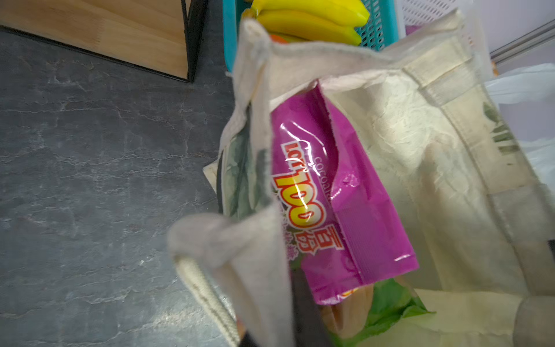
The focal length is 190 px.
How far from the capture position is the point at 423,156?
180 millimetres

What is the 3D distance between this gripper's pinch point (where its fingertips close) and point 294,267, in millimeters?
28

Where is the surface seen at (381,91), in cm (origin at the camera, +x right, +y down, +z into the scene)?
(7.8, -5.7, 15.1)

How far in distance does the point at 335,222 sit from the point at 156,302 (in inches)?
9.80

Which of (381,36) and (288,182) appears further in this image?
(381,36)

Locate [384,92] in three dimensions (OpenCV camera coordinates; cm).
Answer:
(8.0, -5.7, 15.1)

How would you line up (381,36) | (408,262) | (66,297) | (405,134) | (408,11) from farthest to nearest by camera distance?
1. (408,11)
2. (381,36)
3. (66,297)
4. (405,134)
5. (408,262)

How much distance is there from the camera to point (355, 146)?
13.4 centimetres

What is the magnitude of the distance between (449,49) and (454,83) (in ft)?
0.083

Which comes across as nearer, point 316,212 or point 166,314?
point 316,212

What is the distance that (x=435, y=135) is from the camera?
0.170m

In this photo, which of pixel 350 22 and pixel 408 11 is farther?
pixel 408 11

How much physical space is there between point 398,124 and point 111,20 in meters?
0.357

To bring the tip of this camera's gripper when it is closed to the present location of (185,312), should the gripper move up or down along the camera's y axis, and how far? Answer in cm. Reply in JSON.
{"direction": "down", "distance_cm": 11.7}

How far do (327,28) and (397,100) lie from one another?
0.182m

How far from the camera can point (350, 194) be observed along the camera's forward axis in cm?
12.9

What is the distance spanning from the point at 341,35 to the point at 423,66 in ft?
0.571

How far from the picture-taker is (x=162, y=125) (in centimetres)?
26.5

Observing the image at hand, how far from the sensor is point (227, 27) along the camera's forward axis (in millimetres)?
207

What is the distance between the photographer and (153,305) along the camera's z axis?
0.237m

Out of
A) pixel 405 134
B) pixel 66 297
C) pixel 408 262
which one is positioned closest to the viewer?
pixel 408 262

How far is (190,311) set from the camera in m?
0.251

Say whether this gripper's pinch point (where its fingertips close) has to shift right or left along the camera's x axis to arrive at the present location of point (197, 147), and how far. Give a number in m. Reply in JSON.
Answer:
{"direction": "left", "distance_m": 0.118}

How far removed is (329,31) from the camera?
276 mm

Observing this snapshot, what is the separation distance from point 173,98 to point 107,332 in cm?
27.5

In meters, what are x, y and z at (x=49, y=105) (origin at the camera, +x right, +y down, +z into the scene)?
(-0.267, -0.070, 0.224)

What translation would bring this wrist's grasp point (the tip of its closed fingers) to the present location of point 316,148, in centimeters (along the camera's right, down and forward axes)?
(2.5, -6.5, 3.6)
